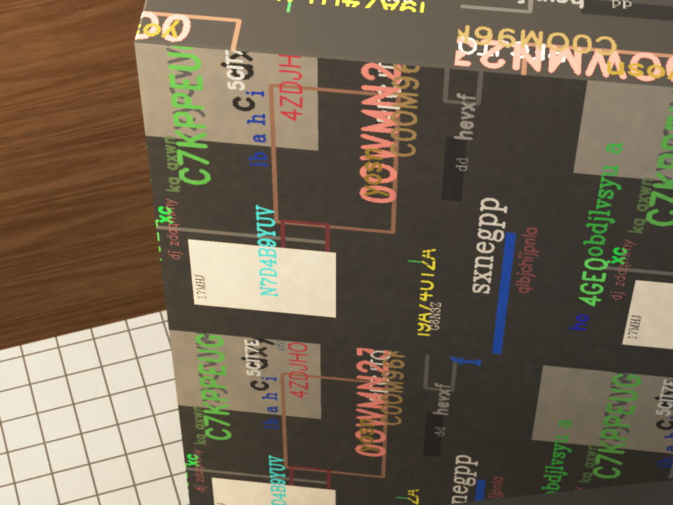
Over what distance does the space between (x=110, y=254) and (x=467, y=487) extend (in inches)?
14.72

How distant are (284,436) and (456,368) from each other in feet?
0.294

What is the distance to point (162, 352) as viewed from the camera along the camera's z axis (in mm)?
870

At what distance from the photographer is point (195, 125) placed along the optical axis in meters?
0.591

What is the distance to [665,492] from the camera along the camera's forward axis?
0.622 metres

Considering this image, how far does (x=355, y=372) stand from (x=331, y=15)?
6.70 inches

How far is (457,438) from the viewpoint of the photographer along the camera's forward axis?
0.716 meters

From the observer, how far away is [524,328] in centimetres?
65.5

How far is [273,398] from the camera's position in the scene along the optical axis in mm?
710

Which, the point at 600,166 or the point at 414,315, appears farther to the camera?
the point at 414,315

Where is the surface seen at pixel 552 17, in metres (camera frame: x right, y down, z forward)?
(0.069, -0.075, 0.570)

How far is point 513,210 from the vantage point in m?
0.605

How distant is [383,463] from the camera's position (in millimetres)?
737

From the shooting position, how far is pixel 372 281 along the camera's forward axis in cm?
64.4

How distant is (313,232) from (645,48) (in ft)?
0.448

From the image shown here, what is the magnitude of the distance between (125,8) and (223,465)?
27.3cm

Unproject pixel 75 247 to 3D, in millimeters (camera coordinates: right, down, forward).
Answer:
(-152, -3, 1038)

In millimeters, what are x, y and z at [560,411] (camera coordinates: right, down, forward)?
(87, 62, 693)

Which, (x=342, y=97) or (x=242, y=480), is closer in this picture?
(x=342, y=97)

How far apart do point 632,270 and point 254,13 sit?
162mm

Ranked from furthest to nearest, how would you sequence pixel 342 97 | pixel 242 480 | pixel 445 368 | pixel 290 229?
pixel 242 480 → pixel 445 368 → pixel 290 229 → pixel 342 97

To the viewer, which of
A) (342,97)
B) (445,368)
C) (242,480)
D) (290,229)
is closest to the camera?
(342,97)

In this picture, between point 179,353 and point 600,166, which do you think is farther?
point 179,353
